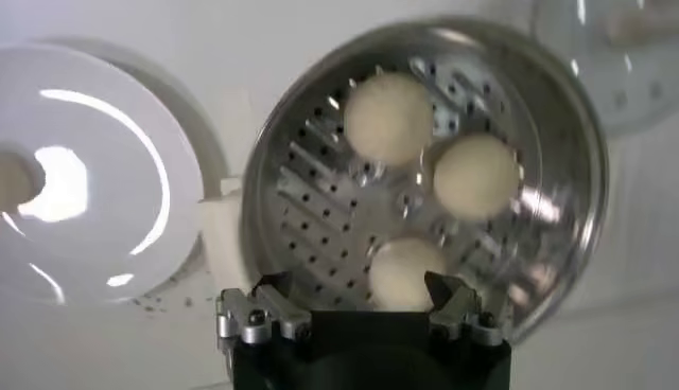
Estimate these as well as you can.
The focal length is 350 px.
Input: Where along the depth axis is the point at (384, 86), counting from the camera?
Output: Depth: 27.2 cm.
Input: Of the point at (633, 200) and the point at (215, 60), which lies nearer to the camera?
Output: It looks like the point at (215, 60) is nearer.
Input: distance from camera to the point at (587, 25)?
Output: Roughly 45.5 cm.
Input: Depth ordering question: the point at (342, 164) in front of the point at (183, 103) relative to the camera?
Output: yep
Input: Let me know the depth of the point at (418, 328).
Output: Around 15.5 cm.
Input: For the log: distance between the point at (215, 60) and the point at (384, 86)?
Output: Estimated: 24.3 cm.
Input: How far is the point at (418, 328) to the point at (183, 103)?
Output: I'd say 39.1 cm.
